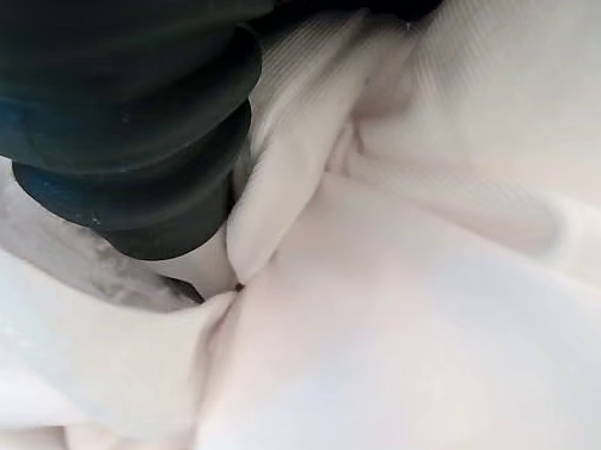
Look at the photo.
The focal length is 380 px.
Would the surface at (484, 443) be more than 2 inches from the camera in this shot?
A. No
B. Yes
B. Yes
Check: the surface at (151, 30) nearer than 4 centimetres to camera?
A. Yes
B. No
B. No
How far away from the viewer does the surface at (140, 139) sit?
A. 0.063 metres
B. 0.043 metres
A. 0.063 metres
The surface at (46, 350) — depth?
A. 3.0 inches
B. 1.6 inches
A. 3.0 inches
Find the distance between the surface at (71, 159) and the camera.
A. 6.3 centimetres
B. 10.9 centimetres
A. 6.3 centimetres
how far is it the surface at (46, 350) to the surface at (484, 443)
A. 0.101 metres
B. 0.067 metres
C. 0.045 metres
A. 0.101 metres
